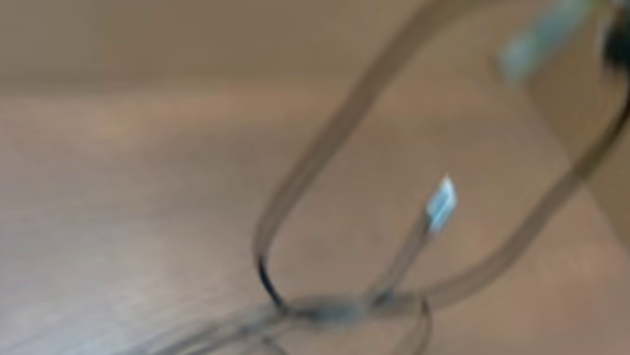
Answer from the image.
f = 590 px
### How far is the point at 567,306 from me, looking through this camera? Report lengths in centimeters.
Maybe 86.3 cm.

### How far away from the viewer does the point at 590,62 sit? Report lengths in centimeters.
Its depth is about 104.1 cm.

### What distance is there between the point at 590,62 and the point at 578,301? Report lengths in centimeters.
43.5 cm

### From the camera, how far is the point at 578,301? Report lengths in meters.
It's about 0.881 m away.

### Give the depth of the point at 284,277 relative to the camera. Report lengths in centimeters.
Maybe 68.1 cm.

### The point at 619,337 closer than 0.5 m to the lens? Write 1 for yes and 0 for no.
0

